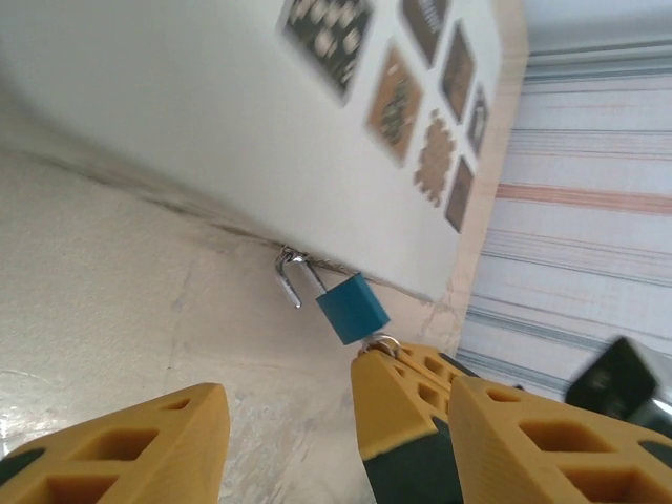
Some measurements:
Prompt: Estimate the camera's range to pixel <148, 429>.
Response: Approximately 66 mm.

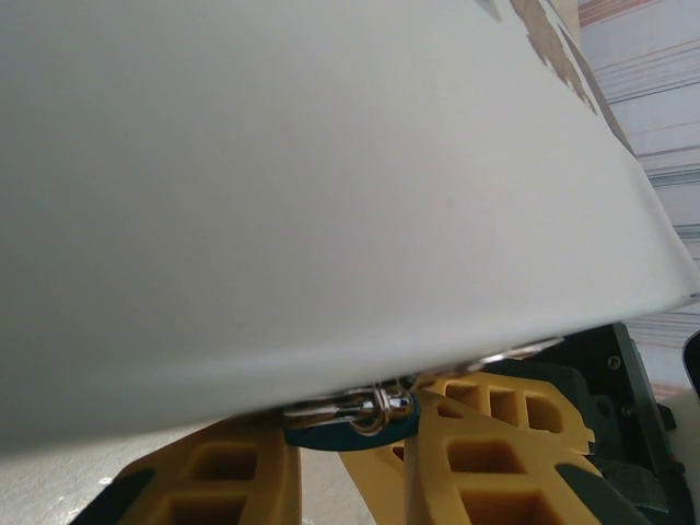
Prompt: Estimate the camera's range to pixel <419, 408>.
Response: Approximately 74 mm.

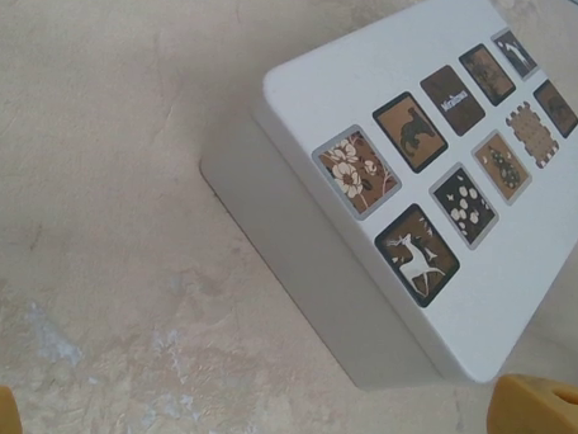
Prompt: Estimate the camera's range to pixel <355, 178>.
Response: Approximately 234 mm.

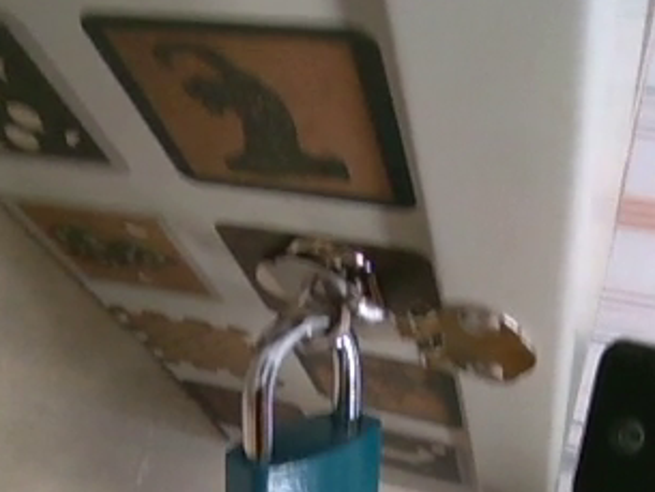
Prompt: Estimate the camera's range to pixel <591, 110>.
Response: Approximately 72 mm.

